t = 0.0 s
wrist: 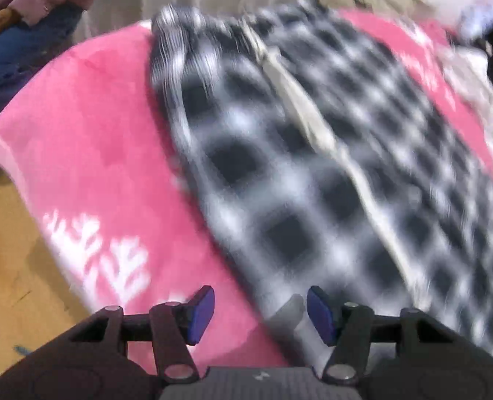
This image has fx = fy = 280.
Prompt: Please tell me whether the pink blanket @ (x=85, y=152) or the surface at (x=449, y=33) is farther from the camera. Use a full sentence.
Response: Depth comparison of the pink blanket @ (x=85, y=152) and the surface at (x=449, y=33): the farther is the surface at (x=449, y=33).

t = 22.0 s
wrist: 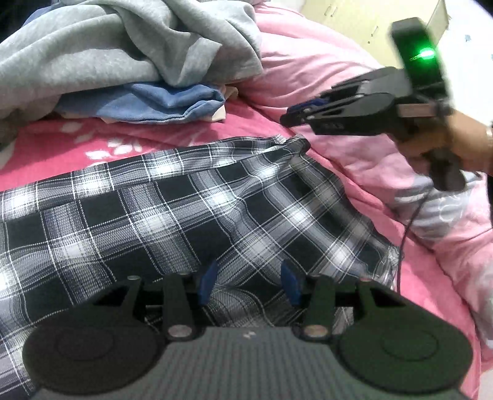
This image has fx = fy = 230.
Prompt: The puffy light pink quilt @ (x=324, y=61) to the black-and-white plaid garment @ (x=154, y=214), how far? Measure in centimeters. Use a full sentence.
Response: The Euclidean distance from the puffy light pink quilt @ (x=324, y=61) to the black-and-white plaid garment @ (x=154, y=214) measures 33.2 cm.

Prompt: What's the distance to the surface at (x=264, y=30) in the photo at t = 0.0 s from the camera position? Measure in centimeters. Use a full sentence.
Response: In camera coordinates, the surface at (x=264, y=30) in the photo at t = 0.0 s has a depth of 27.6 cm.

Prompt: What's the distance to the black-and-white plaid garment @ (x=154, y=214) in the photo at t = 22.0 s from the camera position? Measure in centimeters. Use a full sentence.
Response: Looking through the camera, the black-and-white plaid garment @ (x=154, y=214) in the photo at t = 22.0 s is about 15.5 cm away.

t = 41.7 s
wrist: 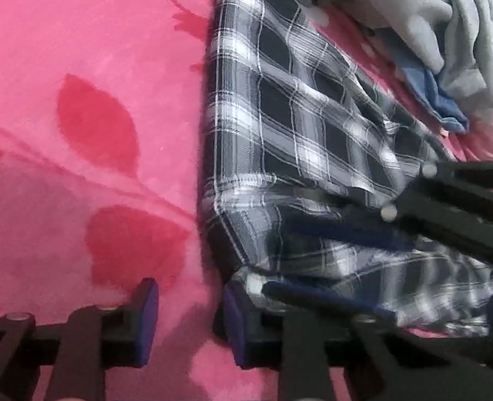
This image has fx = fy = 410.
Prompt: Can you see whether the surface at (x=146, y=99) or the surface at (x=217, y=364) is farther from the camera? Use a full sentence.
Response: Of the surface at (x=146, y=99) and the surface at (x=217, y=364), the more remote from the camera is the surface at (x=146, y=99).

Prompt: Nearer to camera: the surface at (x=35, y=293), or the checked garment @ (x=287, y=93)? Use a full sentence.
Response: Between the checked garment @ (x=287, y=93) and the surface at (x=35, y=293), the nearer to the camera turns out to be the surface at (x=35, y=293).

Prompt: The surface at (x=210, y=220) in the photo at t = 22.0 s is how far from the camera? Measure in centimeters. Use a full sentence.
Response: The surface at (x=210, y=220) in the photo at t = 22.0 s lies at roughly 17.2 cm from the camera.

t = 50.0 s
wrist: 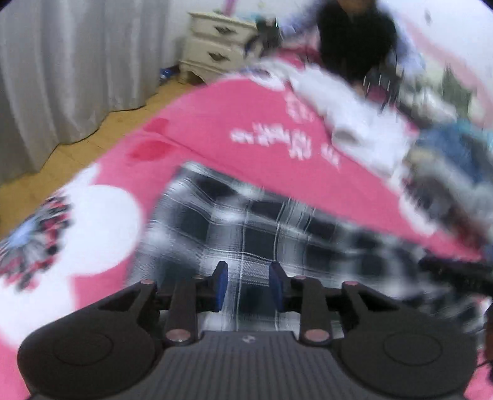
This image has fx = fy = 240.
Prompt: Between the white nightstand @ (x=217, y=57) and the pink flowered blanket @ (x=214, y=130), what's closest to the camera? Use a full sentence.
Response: Of the two, the white nightstand @ (x=217, y=57) and the pink flowered blanket @ (x=214, y=130), the one nearest the camera is the pink flowered blanket.

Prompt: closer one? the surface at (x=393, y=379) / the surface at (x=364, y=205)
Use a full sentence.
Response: Of the two, the surface at (x=393, y=379) and the surface at (x=364, y=205), the one nearest the camera is the surface at (x=393, y=379).

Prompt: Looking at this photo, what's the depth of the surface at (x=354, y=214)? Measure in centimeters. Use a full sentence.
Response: In this image, the depth of the surface at (x=354, y=214) is roughly 32.8 cm.

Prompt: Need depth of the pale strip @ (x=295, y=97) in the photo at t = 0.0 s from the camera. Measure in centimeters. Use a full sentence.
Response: The pale strip @ (x=295, y=97) in the photo at t = 0.0 s has a depth from the camera of 23.4 cm.

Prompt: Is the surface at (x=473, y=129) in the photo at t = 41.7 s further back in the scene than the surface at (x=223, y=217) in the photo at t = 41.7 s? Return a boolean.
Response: true

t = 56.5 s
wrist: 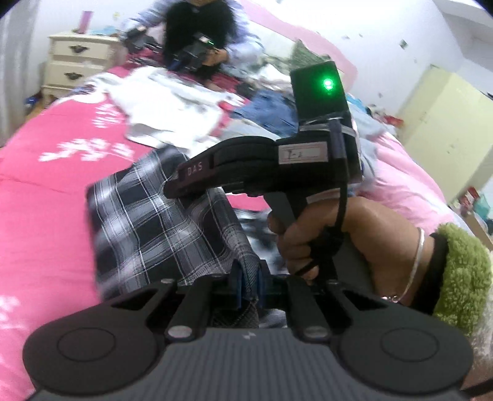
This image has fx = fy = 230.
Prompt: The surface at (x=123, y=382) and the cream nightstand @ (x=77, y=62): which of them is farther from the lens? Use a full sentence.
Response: For the surface at (x=123, y=382) versus the cream nightstand @ (x=77, y=62), the deeper object is the cream nightstand @ (x=77, y=62).

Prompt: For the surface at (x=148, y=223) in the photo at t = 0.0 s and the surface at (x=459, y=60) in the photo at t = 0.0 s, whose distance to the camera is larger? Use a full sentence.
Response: Comparing how far the surface at (x=148, y=223) in the photo at t = 0.0 s and the surface at (x=459, y=60) in the photo at t = 0.0 s are from the camera, the farther is the surface at (x=459, y=60) in the photo at t = 0.0 s.

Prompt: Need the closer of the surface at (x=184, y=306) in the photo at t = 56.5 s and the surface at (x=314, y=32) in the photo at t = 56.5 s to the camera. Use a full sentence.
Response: Looking at the surface at (x=184, y=306) in the photo at t = 56.5 s and the surface at (x=314, y=32) in the photo at t = 56.5 s, what sits nearer the lens is the surface at (x=184, y=306) in the photo at t = 56.5 s.

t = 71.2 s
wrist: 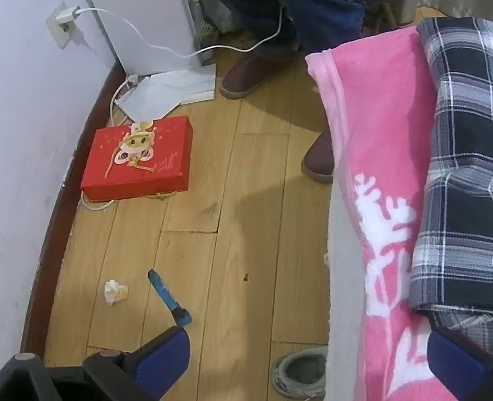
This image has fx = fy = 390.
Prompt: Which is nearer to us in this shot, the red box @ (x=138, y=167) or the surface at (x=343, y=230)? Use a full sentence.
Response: In this photo, of the red box @ (x=138, y=167) and the surface at (x=343, y=230), the one closer to the camera is the surface at (x=343, y=230).

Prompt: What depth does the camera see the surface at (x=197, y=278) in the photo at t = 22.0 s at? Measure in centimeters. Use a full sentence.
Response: Along the camera's viewing axis, the surface at (x=197, y=278) in the photo at t = 22.0 s is 10.0 cm out.

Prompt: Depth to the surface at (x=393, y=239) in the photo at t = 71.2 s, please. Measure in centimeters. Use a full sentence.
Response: The camera sees the surface at (x=393, y=239) in the photo at t = 71.2 s at a depth of 19.8 cm.

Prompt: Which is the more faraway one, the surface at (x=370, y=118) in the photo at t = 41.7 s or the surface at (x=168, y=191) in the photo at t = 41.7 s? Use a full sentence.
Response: Comparing the surface at (x=370, y=118) in the photo at t = 41.7 s with the surface at (x=168, y=191) in the photo at t = 41.7 s, the object at greater depth is the surface at (x=370, y=118) in the photo at t = 41.7 s.

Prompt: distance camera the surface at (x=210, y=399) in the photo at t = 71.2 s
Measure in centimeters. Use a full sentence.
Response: The distance between the lens and the surface at (x=210, y=399) in the photo at t = 71.2 s is 64.7 cm.

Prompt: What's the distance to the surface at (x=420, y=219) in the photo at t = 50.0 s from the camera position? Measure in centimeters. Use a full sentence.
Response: The distance from the camera to the surface at (x=420, y=219) in the photo at t = 50.0 s is 37.1 cm.

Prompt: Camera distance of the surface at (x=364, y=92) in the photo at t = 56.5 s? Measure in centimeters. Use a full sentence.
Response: Along the camera's viewing axis, the surface at (x=364, y=92) in the photo at t = 56.5 s is 161.1 cm out.

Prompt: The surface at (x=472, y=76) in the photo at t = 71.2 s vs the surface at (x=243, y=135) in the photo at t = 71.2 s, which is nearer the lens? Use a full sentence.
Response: Weighing the surface at (x=472, y=76) in the photo at t = 71.2 s against the surface at (x=243, y=135) in the photo at t = 71.2 s for camera distance, the nearer is the surface at (x=472, y=76) in the photo at t = 71.2 s.

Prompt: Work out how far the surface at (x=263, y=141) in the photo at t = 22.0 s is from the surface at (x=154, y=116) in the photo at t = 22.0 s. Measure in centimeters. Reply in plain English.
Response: Straight-line distance, the surface at (x=263, y=141) in the photo at t = 22.0 s to the surface at (x=154, y=116) in the photo at t = 22.0 s: 13.5 cm.

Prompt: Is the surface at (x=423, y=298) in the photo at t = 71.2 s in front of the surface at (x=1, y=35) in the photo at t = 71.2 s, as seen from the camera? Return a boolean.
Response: true

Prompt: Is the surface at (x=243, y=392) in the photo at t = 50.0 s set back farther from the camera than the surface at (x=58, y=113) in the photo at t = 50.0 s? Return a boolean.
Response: false

